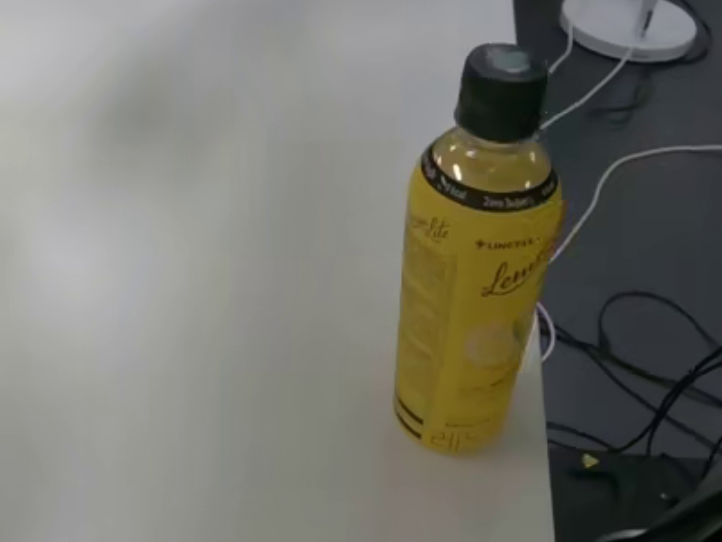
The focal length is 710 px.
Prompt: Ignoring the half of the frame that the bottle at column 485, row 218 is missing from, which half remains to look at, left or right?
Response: Right

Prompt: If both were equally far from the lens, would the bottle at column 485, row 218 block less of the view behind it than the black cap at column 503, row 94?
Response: No

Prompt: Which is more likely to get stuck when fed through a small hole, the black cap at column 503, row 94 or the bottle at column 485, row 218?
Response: The bottle

